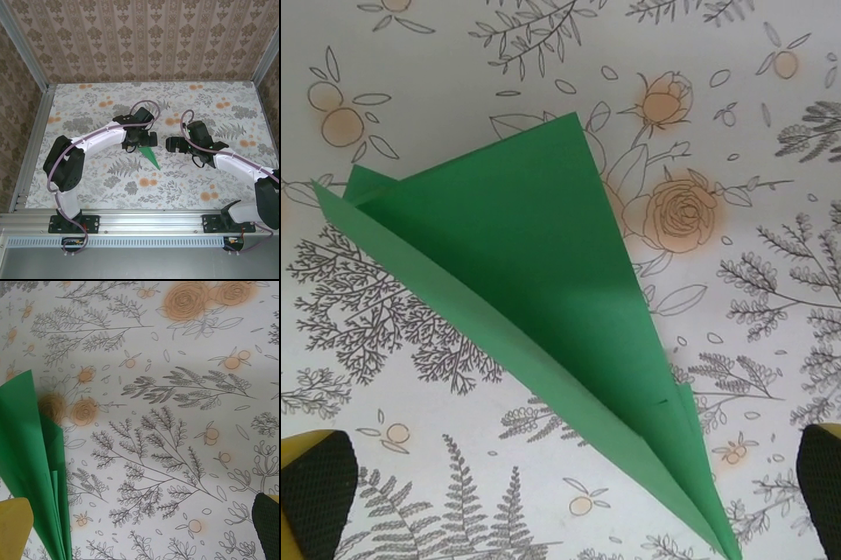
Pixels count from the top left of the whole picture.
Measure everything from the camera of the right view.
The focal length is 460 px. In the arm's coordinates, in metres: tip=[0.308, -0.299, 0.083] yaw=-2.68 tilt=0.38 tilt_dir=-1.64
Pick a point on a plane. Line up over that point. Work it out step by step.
Plane: pixel (539, 291)
Going straight down, the gripper lands at: (540, 368)
Offset right in the picture ≈ 0.001 m
Offset up in the picture ≈ 0.024 m
Picture right, in the arm's axes = (cos(yaw), sin(yaw)) = (cos(-2.68), sin(-2.68)) = (-0.895, -0.445)
Picture up, in the arm's axes = (-sin(yaw), cos(yaw)) = (0.445, -0.895)
Move = offset right × picture right + offset up × picture up = 0.001 × (-0.895, -0.445) + 0.024 × (0.445, -0.895) = (0.010, -0.022) m
Target = tip + move = (0.308, -0.299) + (0.010, -0.022) = (0.318, -0.321) m
Length of the move = √(0.010² + (-0.022)²) = 0.024 m
Lined up to begin with (within 0.02 m)? 0.024 ≥ 0.02, so no
